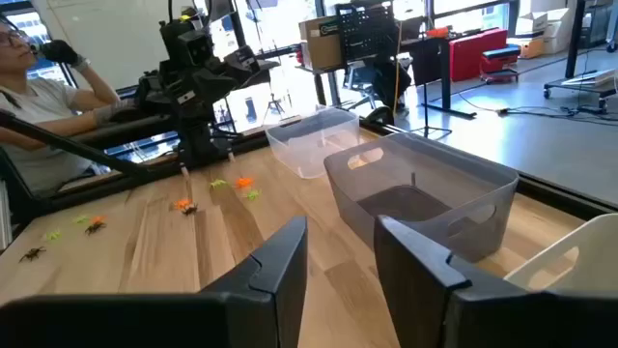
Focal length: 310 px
What distance separates point <55, 238> from the camera? Roughly is fine.
~0.54 m
the depth at point <581, 274>? Roughly is fine.
~0.23 m
Distance from point <524, 72> to point <581, 274>? Roughly is fine.
~4.87 m
checking depth order, point <459, 254> or point <197, 222> nearer the camera?
point <459, 254>
Work out how far point <459, 254> is from point <197, 222>. Roughly is fine.
~0.38 m
How far is point <55, 238> located from point <71, 180>? Roughly is fine.
~0.32 m
